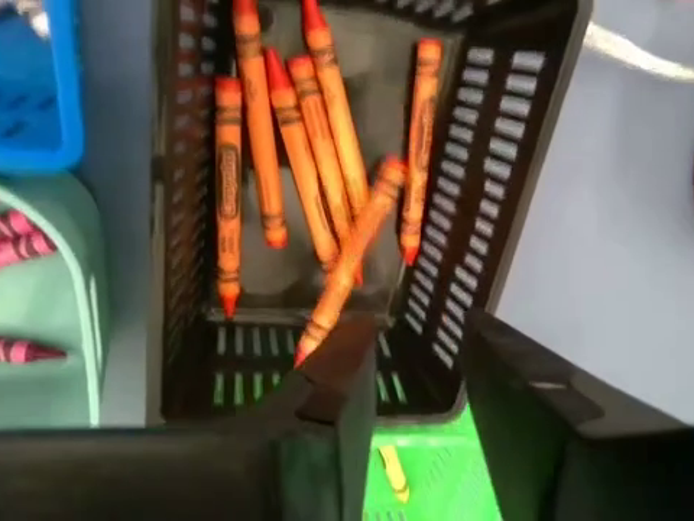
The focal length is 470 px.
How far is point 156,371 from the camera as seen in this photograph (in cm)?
14.6

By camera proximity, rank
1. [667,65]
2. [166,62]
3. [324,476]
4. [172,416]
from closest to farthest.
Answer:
[324,476] < [166,62] < [172,416] < [667,65]

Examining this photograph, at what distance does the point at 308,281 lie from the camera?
202 millimetres

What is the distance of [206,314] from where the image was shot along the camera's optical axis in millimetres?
195

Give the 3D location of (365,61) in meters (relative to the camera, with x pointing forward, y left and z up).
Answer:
(0.171, -0.007, 0.072)

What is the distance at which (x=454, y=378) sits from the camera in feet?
0.59

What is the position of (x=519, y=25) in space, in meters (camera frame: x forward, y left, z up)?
(0.145, -0.055, 0.074)

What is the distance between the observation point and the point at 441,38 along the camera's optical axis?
17.1cm

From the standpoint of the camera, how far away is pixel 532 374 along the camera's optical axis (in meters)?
0.07

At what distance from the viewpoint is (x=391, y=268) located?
0.679 ft

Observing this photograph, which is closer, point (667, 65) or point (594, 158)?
point (667, 65)

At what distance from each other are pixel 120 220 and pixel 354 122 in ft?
0.31

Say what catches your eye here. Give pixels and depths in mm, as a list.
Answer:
- black tray [490, 159]: 160 mm

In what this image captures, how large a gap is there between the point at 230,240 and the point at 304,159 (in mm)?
41

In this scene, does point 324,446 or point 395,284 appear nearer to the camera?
point 324,446

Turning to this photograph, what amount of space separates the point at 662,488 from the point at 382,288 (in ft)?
0.56

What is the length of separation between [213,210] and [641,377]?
26.2 cm

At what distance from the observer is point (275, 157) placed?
0.561 ft
